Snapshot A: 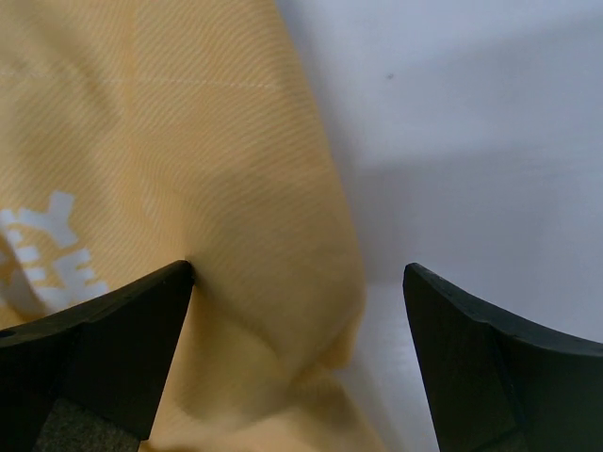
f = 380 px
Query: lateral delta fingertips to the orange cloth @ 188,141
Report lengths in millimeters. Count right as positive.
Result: -38
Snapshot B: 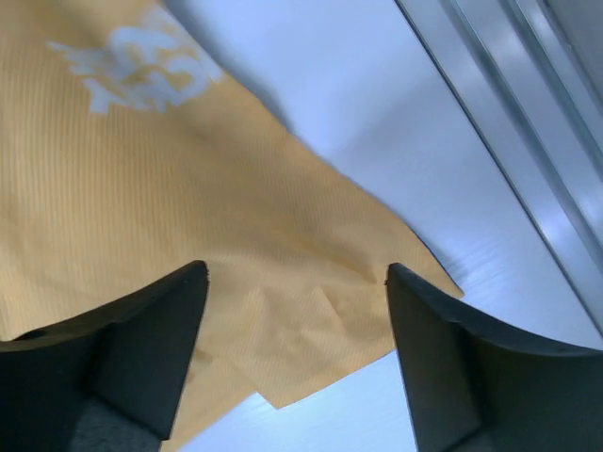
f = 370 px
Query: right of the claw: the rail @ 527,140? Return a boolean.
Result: true
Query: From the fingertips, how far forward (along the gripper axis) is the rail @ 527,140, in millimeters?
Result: 120
